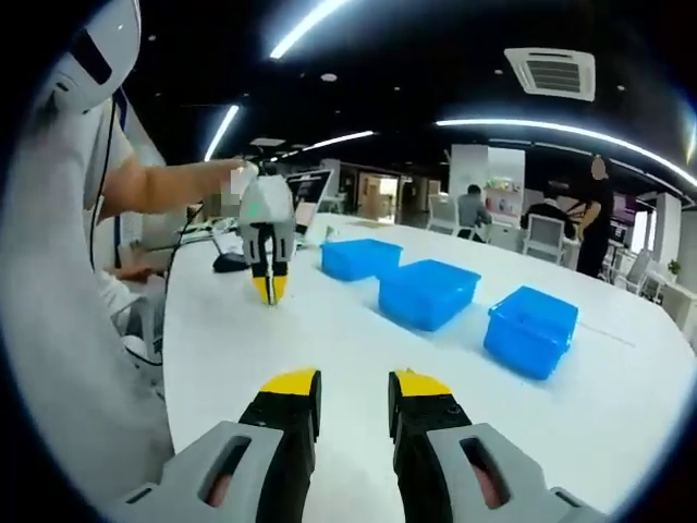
(1) Work out which of the spot at (282,260) and the spot at (216,390) is closer to the camera.
a: the spot at (282,260)
b: the spot at (216,390)
Solution: b
(2) Which is closer to the camera if you compare the spot at (247,365) and the spot at (440,150)?
a: the spot at (247,365)
b: the spot at (440,150)
Solution: a
(3) depth from camera for the spot at (227,410)
a: 149 millimeters
b: 81 millimeters
Solution: a
(4) Is the spot at (314,162) nearer to the camera than the spot at (416,341), or the other way round?
a: the spot at (416,341)
b: the spot at (314,162)
Solution: a
